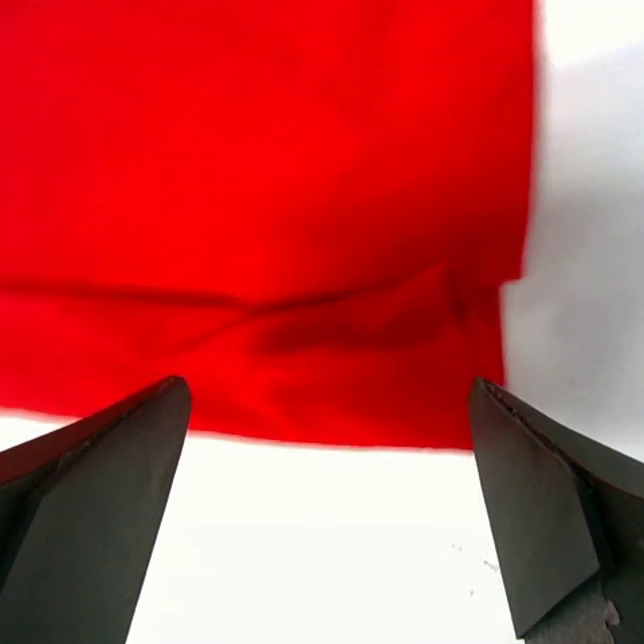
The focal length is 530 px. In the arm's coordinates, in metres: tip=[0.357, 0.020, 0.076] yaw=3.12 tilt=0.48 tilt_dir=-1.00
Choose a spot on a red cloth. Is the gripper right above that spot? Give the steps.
Red cloth: pixel (262, 200)
Going straight down, the gripper lands at: (382, 295)
Error right in the image ≈ -0.049 m
Error up in the image ≈ 0.033 m
Image right, in the arm's axes = (cos(yaw), sin(yaw)) = (cos(3.12), sin(3.12)) = (-1.000, 0.022)
Image up, in the arm's axes = (-sin(yaw), cos(yaw)) = (-0.022, -1.000)
Move = error right × image right + error up × image up = -0.049 × (-1.000, 0.022) + 0.033 × (-0.022, -1.000) = (0.048, -0.034) m
Goal = tip + move = (0.357, 0.020) + (0.048, -0.034) = (0.405, -0.014) m
Length of the move = √(0.048² + (-0.034)²) = 0.059 m
Lined up (within 0.02 m)? 0.059 ≥ 0.02, so no
